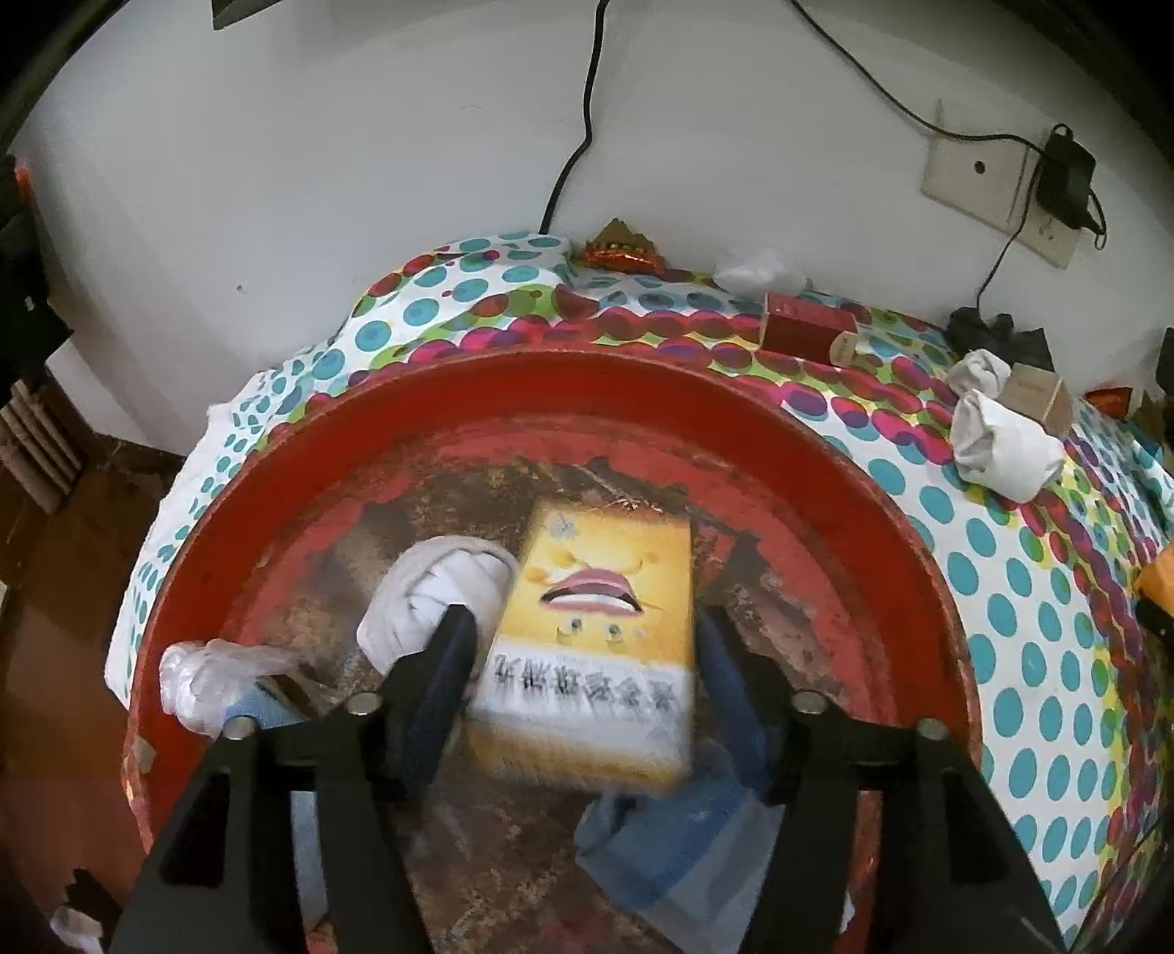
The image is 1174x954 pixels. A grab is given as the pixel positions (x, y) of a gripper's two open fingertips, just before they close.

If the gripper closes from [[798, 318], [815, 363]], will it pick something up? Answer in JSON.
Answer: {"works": true}

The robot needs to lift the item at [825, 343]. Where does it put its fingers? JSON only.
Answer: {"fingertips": [[739, 317], [866, 357]]}

